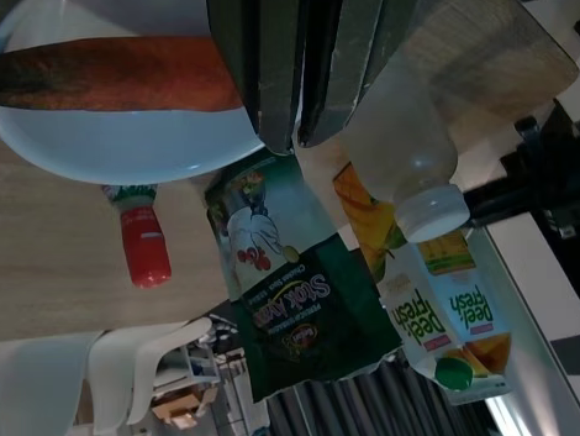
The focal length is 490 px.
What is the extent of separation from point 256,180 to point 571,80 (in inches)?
13.29

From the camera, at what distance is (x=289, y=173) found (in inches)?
15.36

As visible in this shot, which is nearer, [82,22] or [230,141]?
[82,22]

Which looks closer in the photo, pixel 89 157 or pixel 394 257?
pixel 89 157

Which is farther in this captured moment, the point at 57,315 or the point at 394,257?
the point at 57,315

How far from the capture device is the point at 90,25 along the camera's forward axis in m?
0.21

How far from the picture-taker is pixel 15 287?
0.49m

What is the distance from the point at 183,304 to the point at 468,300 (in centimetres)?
45.6

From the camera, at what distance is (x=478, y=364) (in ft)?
1.39

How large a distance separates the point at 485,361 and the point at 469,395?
0.04 meters

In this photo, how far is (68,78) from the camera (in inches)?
7.06

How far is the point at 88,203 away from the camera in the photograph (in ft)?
1.27

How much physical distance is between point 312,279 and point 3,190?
9.26 inches

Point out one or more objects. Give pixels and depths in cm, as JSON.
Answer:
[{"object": "orange carrot", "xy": [101, 73], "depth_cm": 19.0}, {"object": "round white bowl", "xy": [89, 145], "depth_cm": 24.6}]

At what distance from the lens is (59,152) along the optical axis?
0.24 metres

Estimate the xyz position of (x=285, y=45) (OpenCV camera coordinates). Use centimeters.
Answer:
(-0.1, -2.5, 6.9)

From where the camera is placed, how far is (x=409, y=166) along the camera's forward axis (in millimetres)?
289

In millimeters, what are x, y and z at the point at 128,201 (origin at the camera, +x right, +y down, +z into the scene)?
(-114, -12, 340)
